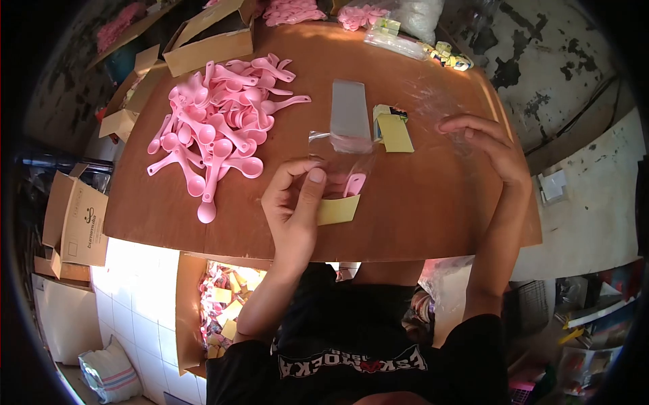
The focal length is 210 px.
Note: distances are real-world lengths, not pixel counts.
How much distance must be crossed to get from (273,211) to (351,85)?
380mm

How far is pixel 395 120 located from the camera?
38.9 cm

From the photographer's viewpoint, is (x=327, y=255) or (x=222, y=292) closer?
(x=327, y=255)

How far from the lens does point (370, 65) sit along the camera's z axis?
46.8cm

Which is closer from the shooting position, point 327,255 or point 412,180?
point 327,255

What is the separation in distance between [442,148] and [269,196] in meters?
0.390

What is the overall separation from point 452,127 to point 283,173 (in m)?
0.216

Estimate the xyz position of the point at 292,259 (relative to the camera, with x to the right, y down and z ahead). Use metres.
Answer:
(-0.043, 0.052, 0.209)

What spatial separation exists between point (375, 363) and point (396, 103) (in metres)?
0.524

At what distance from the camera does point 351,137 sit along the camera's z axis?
0.378m

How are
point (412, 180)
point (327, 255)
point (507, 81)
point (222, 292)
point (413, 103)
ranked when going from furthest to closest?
point (507, 81)
point (222, 292)
point (413, 103)
point (412, 180)
point (327, 255)

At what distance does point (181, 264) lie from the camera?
649mm

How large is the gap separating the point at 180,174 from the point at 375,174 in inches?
14.82

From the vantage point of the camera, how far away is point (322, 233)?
0.321 metres

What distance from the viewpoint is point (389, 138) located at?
0.371 m

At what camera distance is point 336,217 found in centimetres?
28.7

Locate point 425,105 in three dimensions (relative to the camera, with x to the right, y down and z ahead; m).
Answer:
(0.234, -0.261, 0.449)

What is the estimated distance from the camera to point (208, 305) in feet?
2.591

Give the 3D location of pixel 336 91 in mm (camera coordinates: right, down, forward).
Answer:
(6, -261, 415)

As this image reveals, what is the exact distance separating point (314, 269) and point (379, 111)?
0.464m

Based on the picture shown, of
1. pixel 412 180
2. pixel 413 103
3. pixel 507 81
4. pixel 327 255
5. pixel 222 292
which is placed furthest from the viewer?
pixel 507 81

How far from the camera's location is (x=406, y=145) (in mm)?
373
